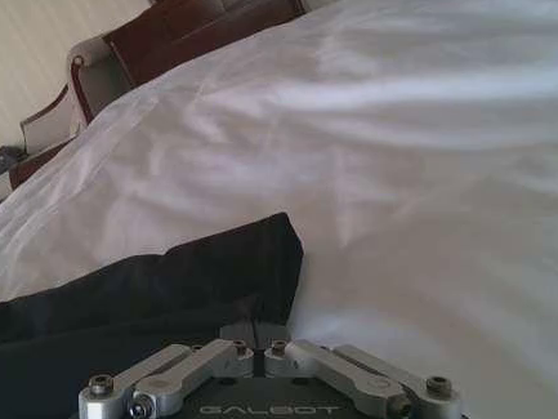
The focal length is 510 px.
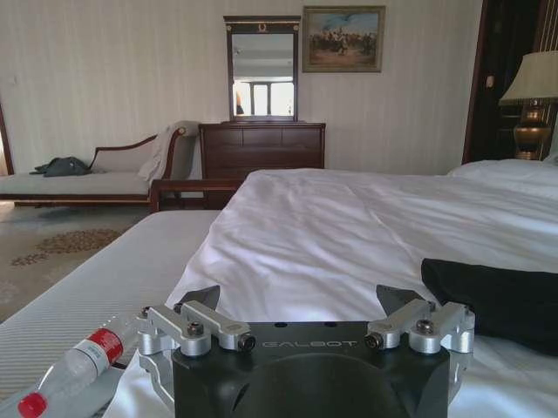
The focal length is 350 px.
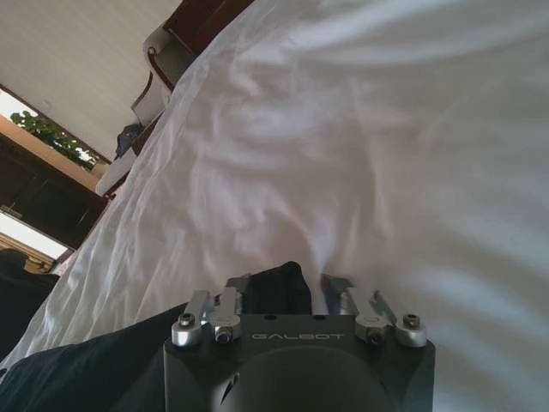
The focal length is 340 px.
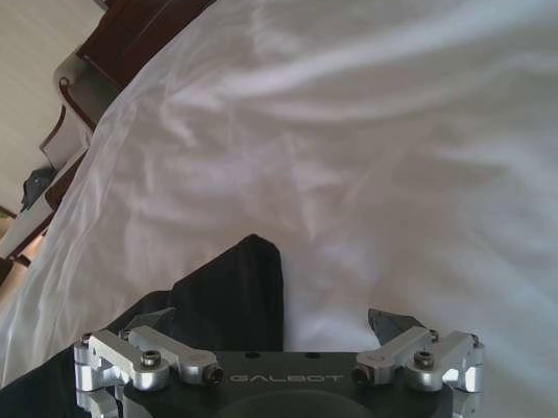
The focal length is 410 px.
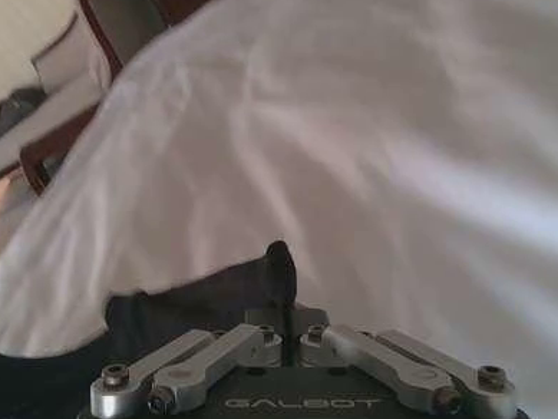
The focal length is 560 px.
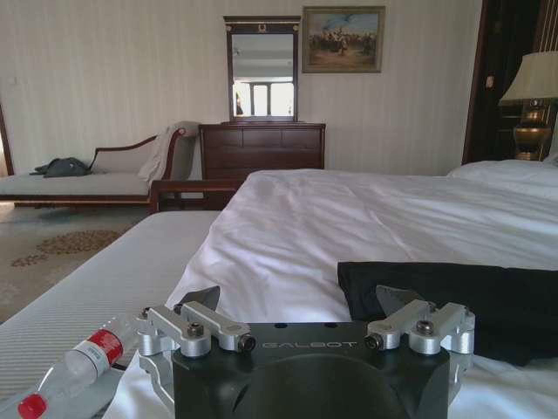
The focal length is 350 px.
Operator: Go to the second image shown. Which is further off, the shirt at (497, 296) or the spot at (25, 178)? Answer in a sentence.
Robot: It's the spot at (25, 178).
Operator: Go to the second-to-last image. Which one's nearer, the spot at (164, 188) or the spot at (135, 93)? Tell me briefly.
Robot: Closer: the spot at (164, 188)
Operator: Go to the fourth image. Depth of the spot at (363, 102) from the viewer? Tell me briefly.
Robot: About 36.6 centimeters from the camera.
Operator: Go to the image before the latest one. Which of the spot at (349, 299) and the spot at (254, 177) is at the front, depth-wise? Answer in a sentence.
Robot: The spot at (349, 299) is closer.
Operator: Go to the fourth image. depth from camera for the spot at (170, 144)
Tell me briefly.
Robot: 66.4 centimeters.
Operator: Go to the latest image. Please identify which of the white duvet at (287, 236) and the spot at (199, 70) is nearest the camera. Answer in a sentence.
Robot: It's the white duvet at (287, 236).
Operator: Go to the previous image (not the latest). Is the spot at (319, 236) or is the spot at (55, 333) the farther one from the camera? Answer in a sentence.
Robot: The spot at (55, 333) is more distant.
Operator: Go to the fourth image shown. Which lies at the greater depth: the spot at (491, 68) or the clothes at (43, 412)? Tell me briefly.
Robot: the clothes at (43, 412)
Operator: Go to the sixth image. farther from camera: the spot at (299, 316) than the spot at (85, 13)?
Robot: no
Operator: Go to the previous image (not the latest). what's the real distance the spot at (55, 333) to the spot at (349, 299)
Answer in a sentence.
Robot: That's roughly 33.7 centimeters.
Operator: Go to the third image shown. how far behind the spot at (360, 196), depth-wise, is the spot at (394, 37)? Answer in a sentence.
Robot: The spot at (394, 37) is farther by 9.4 centimeters.
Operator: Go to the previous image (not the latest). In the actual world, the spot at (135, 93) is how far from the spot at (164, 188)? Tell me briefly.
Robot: roughly 53.9 centimeters
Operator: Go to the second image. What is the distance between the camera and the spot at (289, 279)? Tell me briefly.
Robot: Depth: 53.0 centimeters.
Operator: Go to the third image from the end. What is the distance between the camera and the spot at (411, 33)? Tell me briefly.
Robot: Around 35.9 centimeters.
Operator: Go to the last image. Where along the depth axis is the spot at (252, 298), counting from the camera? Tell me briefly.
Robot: 48.2 centimeters, roughly.
